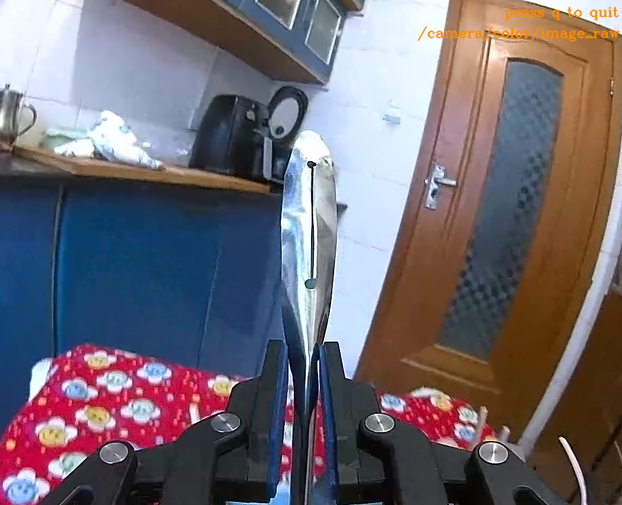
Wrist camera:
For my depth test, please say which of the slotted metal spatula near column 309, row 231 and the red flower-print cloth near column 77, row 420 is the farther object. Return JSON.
{"estimate": "red flower-print cloth"}
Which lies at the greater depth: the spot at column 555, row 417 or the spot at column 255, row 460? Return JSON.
{"estimate": "spot at column 555, row 417"}
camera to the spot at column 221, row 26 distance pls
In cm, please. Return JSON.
{"estimate_cm": 105.9}
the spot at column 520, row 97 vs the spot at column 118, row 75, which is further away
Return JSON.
{"estimate": "spot at column 520, row 97"}
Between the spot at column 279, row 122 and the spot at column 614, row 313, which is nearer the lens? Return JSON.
{"estimate": "spot at column 614, row 313"}
